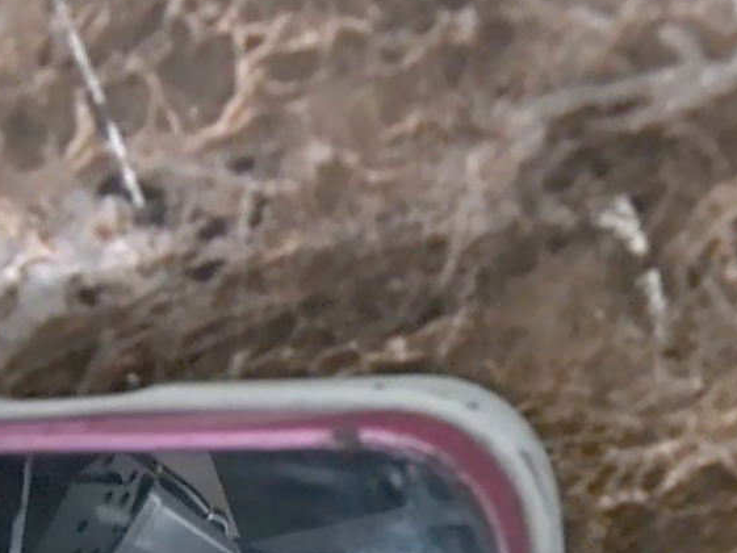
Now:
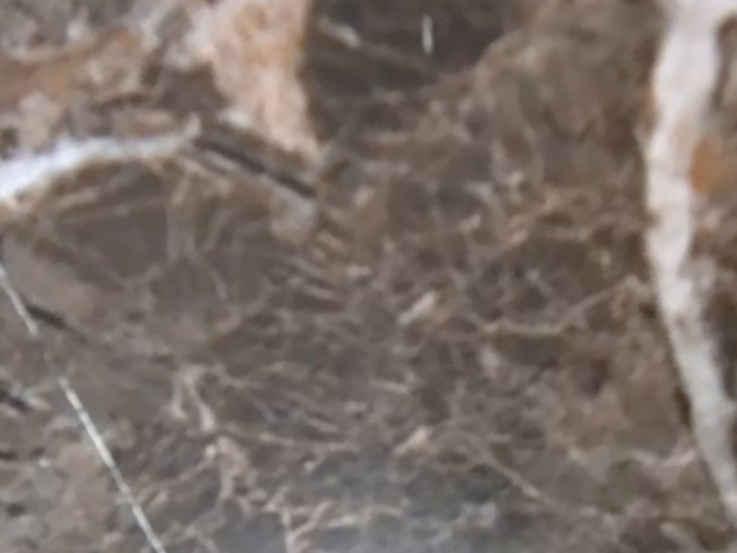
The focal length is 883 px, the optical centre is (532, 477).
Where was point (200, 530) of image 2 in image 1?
[142, 60]
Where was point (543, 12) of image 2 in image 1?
out of view
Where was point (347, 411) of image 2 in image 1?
out of view
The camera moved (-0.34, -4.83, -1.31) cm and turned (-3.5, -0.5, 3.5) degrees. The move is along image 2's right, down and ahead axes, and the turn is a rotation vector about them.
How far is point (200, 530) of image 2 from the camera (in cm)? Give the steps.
Same point in image 1: (142, 60)
Lens distortion: small, but non-square pixels can throw off triangulation
Estimated depth ≈ 10.1 cm
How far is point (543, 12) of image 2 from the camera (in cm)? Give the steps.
Same point in image 1: out of view, so can't triangulate
Estimated depth ≈ 7.5 cm
